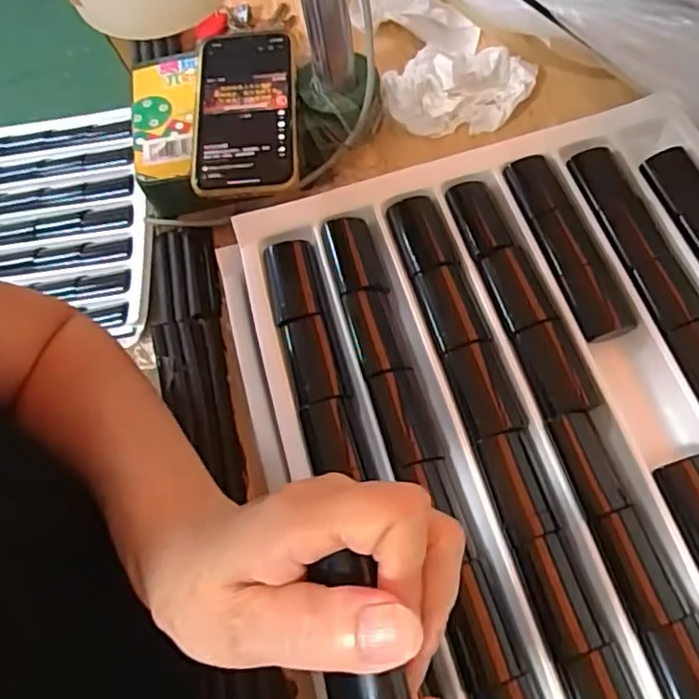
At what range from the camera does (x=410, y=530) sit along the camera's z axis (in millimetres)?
188

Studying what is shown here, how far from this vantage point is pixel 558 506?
0.353 meters

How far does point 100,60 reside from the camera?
171.0 cm

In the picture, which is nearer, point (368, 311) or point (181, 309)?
point (368, 311)

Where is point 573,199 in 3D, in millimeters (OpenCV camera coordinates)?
(154, -103, 418)

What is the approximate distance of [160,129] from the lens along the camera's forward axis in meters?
0.487

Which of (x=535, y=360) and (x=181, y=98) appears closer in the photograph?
(x=535, y=360)

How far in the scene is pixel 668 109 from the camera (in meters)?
0.432

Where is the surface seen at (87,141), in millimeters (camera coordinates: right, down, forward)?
(-348, -279, 840)

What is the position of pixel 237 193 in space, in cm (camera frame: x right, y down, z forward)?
(-8.0, -11.4, 45.4)

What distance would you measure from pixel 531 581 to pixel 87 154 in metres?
0.760

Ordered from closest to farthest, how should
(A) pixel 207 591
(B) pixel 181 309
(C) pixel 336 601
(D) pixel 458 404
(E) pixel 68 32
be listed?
(C) pixel 336 601, (A) pixel 207 591, (D) pixel 458 404, (B) pixel 181 309, (E) pixel 68 32

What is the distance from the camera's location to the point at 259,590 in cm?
20.4

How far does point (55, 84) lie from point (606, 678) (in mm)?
2014

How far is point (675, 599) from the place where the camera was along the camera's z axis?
0.330m

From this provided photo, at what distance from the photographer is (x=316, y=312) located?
1.367ft

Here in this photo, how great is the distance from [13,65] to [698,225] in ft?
6.766

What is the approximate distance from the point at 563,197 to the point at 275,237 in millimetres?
201

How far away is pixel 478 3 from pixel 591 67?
0.382ft

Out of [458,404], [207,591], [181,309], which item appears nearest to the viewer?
[207,591]

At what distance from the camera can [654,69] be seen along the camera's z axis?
1.333 ft

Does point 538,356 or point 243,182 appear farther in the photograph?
point 243,182

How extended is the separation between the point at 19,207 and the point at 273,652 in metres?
0.804
